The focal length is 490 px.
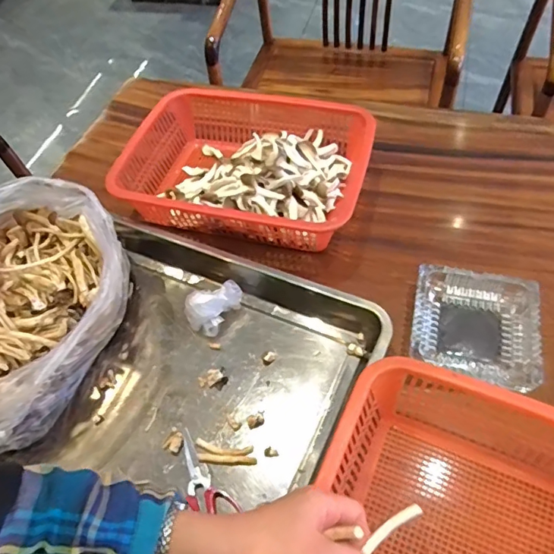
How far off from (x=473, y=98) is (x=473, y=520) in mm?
1906

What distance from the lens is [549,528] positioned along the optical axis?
1.641 feet

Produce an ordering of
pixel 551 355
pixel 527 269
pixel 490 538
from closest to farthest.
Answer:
pixel 490 538, pixel 551 355, pixel 527 269

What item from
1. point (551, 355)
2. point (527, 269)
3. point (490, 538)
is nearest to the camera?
point (490, 538)

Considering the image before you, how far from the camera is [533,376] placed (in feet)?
1.833

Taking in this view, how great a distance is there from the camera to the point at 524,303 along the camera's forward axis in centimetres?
62.9

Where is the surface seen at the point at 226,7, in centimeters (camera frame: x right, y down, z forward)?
(-12.8, -68.4, 123.4)

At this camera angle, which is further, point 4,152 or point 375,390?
point 4,152

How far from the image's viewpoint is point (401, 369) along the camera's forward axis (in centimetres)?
51.7

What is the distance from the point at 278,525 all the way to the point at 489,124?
2.650ft

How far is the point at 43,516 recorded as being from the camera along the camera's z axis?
30.9 cm

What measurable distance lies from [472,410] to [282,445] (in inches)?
8.60

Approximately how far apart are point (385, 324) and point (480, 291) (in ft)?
0.511

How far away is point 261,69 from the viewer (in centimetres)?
152.1

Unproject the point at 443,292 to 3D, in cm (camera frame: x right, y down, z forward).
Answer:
(22.5, 2.1, 65.7)

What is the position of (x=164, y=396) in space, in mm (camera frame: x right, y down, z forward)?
(-144, 152, 621)

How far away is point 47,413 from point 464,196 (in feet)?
2.221

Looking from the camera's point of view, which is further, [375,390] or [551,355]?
[551,355]

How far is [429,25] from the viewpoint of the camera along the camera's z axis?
2.380m

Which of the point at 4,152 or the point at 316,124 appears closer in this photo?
the point at 316,124

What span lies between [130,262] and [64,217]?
0.114 m

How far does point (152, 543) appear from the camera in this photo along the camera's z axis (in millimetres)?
316

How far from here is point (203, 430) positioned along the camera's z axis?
1.940 ft
